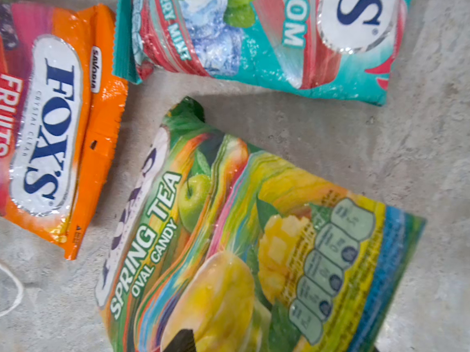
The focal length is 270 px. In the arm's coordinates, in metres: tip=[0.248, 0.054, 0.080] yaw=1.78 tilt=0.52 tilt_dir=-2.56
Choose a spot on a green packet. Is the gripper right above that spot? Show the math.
Green packet: at (256, 257)
Going straight down, the gripper lands at: (264, 345)
Gap right in the image ≈ -0.002 m
Gap up in the image ≈ 0.028 m
Image right, in the arm's axes = (cos(yaw), sin(yaw)) = (cos(1.78), sin(1.78)) = (-0.208, 0.978)
Image up, in the arm's axes = (-sin(yaw), cos(yaw)) = (-0.978, -0.208)
Move = gap right × image right + gap up × image up = -0.002 × (-0.208, 0.978) + 0.028 × (-0.978, -0.208) = (-0.027, -0.008) m
Goal = tip + move = (0.248, 0.054) + (-0.027, -0.008) = (0.221, 0.046) m
Distance to move = √((-0.027)² + (-0.008)²) = 0.028 m
Lined up (within 0.02 m)? 0.028 ≥ 0.02, so no
